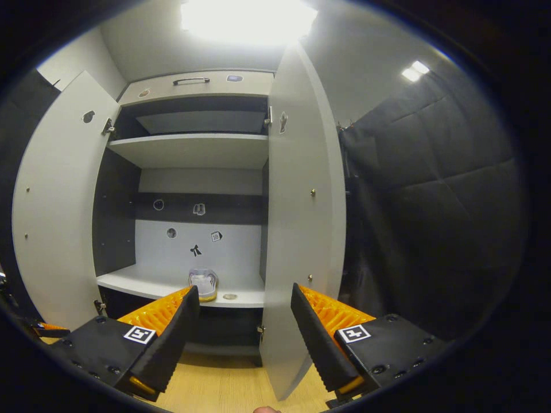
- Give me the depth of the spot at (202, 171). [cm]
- around 64 centimeters
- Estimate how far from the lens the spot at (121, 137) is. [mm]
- around 379 millimeters
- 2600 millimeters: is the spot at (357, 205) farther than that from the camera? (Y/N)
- N
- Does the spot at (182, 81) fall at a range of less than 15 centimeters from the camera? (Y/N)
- N
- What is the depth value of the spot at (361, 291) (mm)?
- around 909 millimeters
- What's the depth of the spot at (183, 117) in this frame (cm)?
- around 48 centimeters
